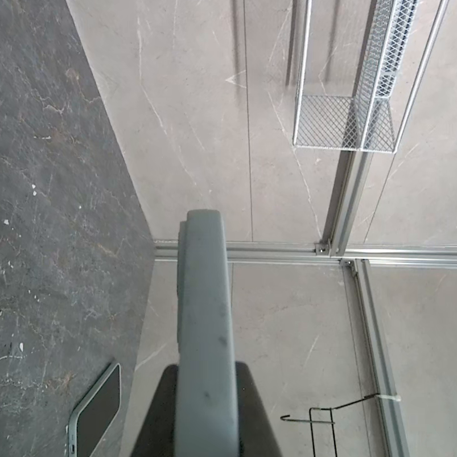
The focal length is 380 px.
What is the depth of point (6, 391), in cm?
36.4
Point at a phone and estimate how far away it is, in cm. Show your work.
Position in the image: (96, 411)
Endpoints: (69, 455), (120, 371)
Size in the image = sqrt((120 - 69)^2 + (455 - 371)^2) = 98 px
Actual size ≈ 14.3 cm
Distance = focal length * actual size / size in the image = 380 * 14.3 / 98 = 55.4 cm
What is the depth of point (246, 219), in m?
0.84
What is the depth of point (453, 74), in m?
0.54
